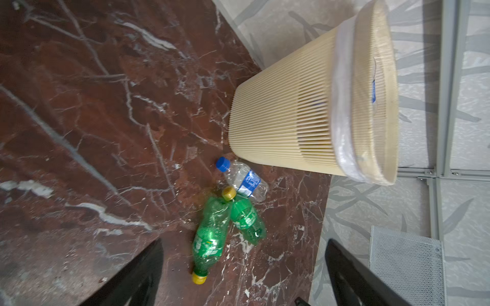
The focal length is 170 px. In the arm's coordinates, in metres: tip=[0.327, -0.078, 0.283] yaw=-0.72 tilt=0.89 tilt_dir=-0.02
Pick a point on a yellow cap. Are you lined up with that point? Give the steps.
Yellow cap: at (228, 192)
Spot straight below the gripper: (130, 193)
Offset right in the image ≈ 0.176 m
Offset up in the image ≈ -0.013 m
Image right, in the arm's axes = (cos(yaw), sin(yaw)) = (cos(-0.72), sin(-0.72)) = (0.752, -0.659)
Image up, in the arm's axes = (-sin(yaw), cos(yaw)) = (0.659, 0.752)
Move = offset right × image right + offset up × image up = 0.176 × (0.752, -0.659) + (-0.013) × (0.659, 0.752) = (0.124, -0.126) m
Goal = tip + move = (0.327, -0.078) + (0.124, -0.126) = (0.451, -0.204) m
Distance to move = √(0.124² + (-0.126)²) = 0.177 m
Lined up (within 0.02 m)? 0.177 ≥ 0.02, so no
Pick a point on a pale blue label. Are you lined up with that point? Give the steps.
Pale blue label: at (250, 182)
Spot straight below the gripper: (130, 193)
Offset right in the image ≈ 0.243 m
Offset up in the image ≈ 0.004 m
Image right, in the arm's axes = (cos(yaw), sin(yaw)) = (cos(-0.72), sin(-0.72)) = (0.752, -0.659)
Image up, in the arm's axes = (-sin(yaw), cos(yaw)) = (0.659, 0.752)
Move = offset right × image right + offset up × image up = 0.243 × (0.752, -0.659) + 0.004 × (0.659, 0.752) = (0.185, -0.157) m
Goal = tip + move = (0.327, -0.078) + (0.185, -0.157) = (0.512, -0.235) m
Distance to move = √(0.185² + (-0.157)²) = 0.243 m
Lined up (within 0.02 m)? 0.243 ≥ 0.02, so no
